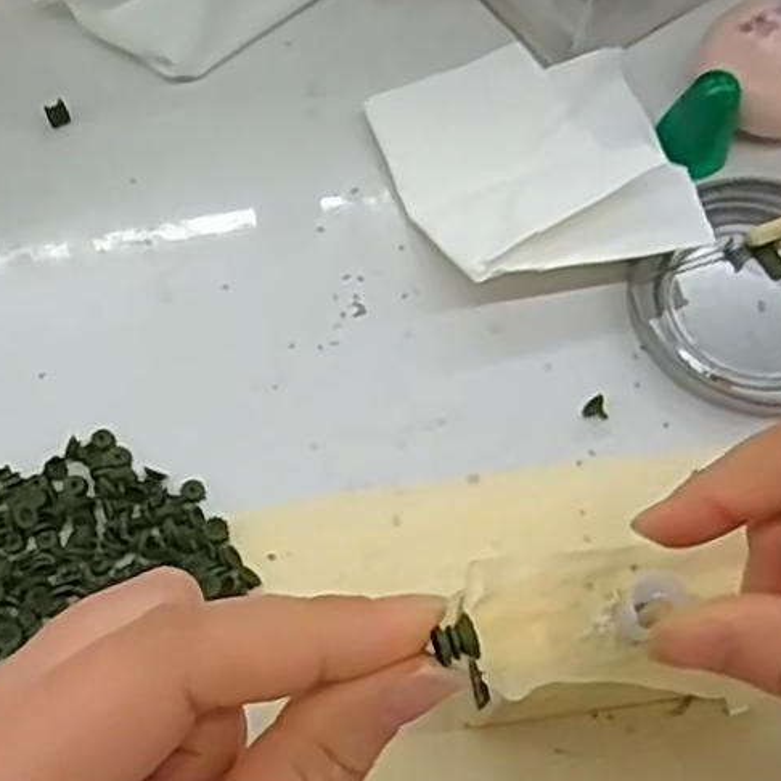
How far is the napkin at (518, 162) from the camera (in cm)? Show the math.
Edge pixels: (407, 216), (652, 122)
Real size ≈ 8.2 cm
Size in the image = √((652 − 407)² + (216 − 122)²) = 262 px
Focal length ≈ 1010 px
Depth = focal length × real size ÷ size in the image = 1010 × 8.2 ÷ 262 = 31.6 cm
